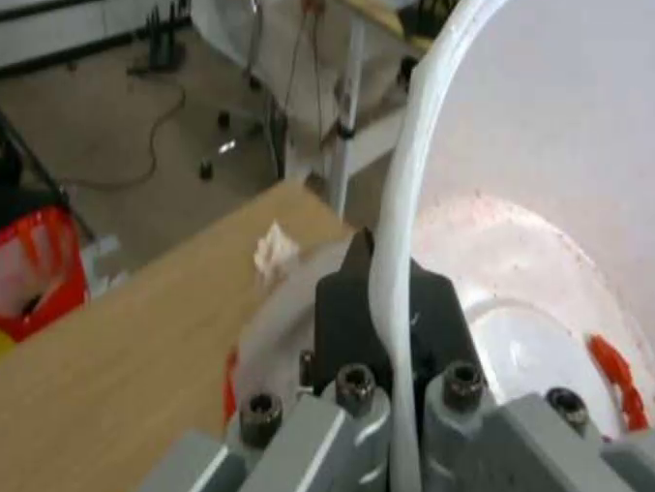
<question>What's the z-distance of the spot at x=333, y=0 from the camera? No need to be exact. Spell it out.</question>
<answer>one hundred thirty-eight centimetres</answer>
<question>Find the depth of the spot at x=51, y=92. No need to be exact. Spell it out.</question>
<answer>two hundred forty-four centimetres</answer>
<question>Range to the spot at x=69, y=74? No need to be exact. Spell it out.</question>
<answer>two hundred fifty-six centimetres</answer>
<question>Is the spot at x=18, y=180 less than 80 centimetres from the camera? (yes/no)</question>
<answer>no</answer>
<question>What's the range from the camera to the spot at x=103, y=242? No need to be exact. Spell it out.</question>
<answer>one hundred seventy-nine centimetres</answer>
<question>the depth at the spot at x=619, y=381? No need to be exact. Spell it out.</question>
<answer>twenty-one centimetres</answer>
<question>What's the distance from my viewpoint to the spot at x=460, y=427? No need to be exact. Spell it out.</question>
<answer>nine centimetres</answer>
